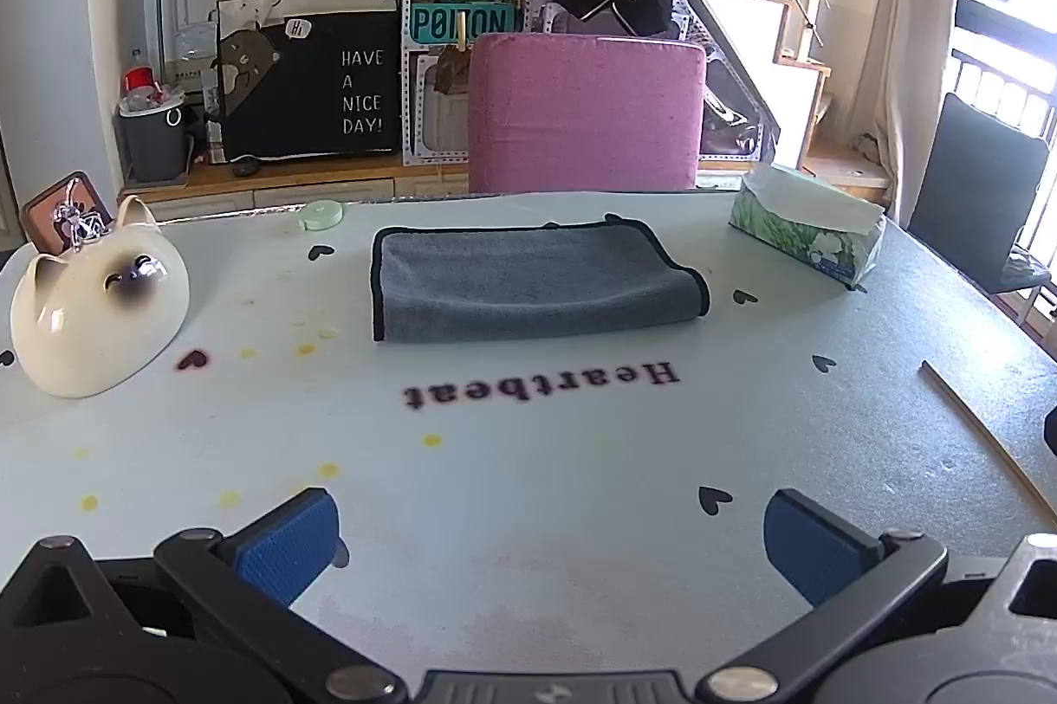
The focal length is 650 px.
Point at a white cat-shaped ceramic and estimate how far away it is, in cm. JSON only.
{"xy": [93, 312], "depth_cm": 40.5}
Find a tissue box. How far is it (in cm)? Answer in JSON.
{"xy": [791, 210], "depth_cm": 67.9}
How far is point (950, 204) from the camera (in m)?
1.578
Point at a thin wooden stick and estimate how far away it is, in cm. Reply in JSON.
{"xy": [974, 422], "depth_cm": 49.8}
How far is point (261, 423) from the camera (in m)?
0.434
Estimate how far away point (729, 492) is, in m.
0.425
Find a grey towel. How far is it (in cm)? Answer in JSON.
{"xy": [554, 280], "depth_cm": 60.0}
